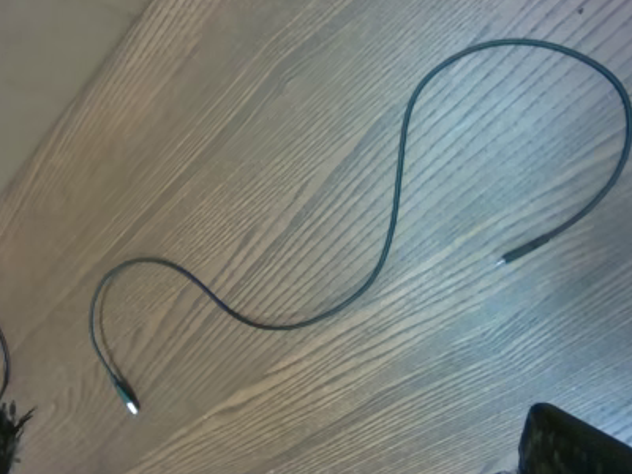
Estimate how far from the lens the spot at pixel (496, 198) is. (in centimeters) I'd estimate 41.3 centimeters.
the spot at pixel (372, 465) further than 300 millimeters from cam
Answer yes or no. Yes.
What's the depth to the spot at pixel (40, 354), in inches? Roughly 24.5 inches from the viewpoint.
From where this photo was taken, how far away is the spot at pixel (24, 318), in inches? I'd say 24.8 inches.
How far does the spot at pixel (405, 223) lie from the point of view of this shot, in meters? About 0.442 meters from the camera.
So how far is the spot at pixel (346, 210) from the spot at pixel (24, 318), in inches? The distance is about 17.9 inches.
